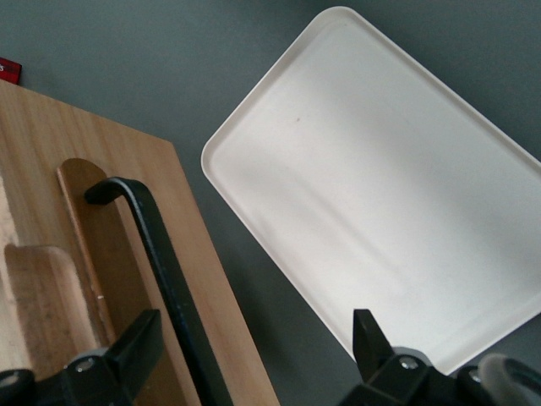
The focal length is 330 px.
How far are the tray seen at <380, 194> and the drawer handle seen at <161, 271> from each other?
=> 273 mm
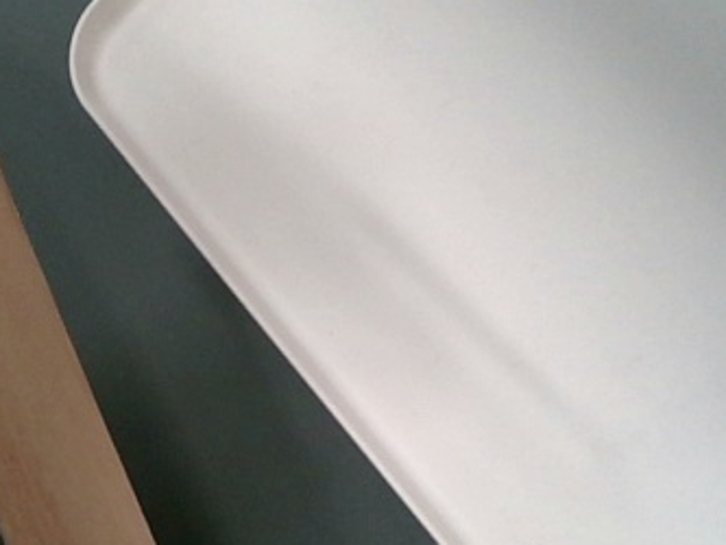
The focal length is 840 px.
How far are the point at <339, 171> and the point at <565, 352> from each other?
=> 120 mm
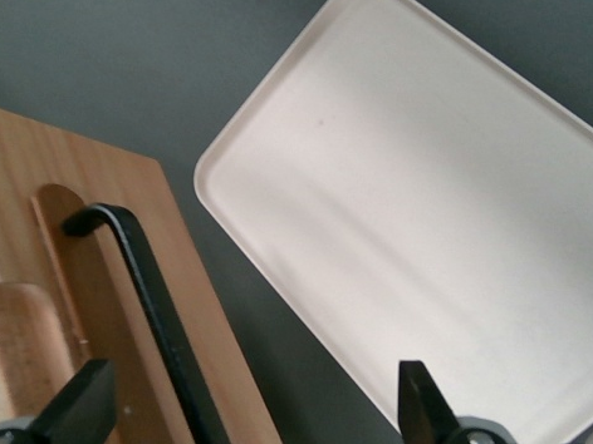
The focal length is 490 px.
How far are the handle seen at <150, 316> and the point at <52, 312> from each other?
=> 38 mm
